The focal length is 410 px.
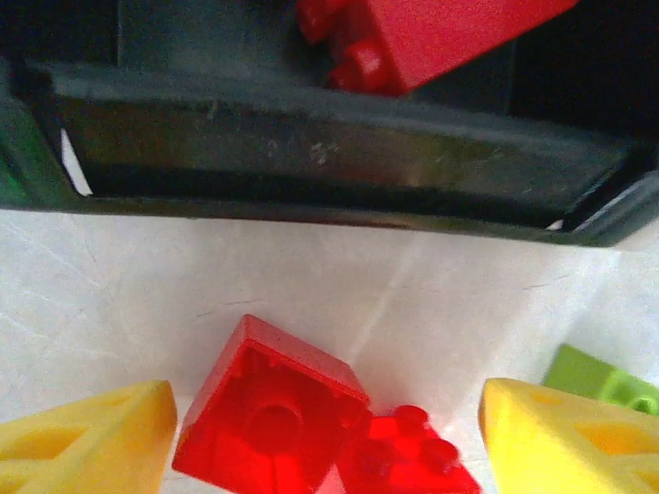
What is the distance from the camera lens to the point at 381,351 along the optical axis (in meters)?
0.114

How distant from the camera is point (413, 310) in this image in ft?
0.375

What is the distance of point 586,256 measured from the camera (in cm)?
12.3

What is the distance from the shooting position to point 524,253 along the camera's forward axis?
11.9 centimetres

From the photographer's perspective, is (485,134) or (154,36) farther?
(154,36)

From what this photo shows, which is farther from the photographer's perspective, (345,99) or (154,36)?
(154,36)

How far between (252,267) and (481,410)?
0.064 metres

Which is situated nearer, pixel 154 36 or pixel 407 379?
pixel 154 36

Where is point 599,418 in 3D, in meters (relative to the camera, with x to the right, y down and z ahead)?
(0.048, 0.030, 0.070)

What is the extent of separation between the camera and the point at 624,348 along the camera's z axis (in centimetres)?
13.1

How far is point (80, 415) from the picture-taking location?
2.86 inches

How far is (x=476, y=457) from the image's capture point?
125 millimetres

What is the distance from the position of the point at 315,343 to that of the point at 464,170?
0.063m

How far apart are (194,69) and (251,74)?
0.52 inches

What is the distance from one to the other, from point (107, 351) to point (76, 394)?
0.044 ft

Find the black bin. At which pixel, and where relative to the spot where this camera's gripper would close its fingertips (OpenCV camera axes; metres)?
[309, 144], offset (-0.003, -0.051, -0.031)

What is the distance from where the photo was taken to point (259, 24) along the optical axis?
0.094 m

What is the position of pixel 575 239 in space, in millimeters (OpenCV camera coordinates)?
(52, -2, 82)
